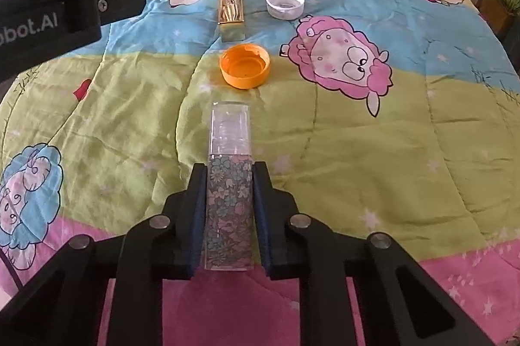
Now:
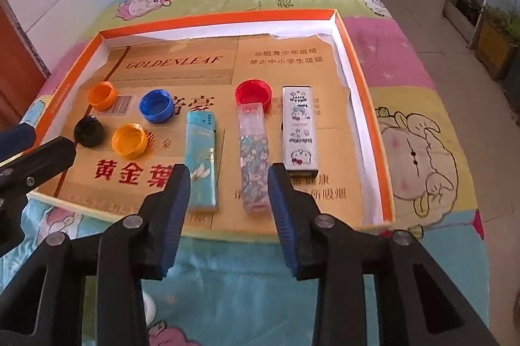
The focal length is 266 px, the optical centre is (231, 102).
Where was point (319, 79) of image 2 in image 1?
out of view
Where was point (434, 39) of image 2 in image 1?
hidden
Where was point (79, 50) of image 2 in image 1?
out of view
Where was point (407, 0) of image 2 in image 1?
out of view
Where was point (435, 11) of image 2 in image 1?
out of view
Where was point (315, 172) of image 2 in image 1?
out of view
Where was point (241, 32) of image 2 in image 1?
out of view
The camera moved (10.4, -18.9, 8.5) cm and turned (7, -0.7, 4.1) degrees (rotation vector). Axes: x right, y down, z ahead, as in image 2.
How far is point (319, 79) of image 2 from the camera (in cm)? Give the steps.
Match in image 1: out of view, so can't triangulate
Depth by eye: about 23.6 cm
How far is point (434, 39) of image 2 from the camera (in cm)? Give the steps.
Match in image 1: hidden, so can't triangulate
Depth by eye: about 103.4 cm
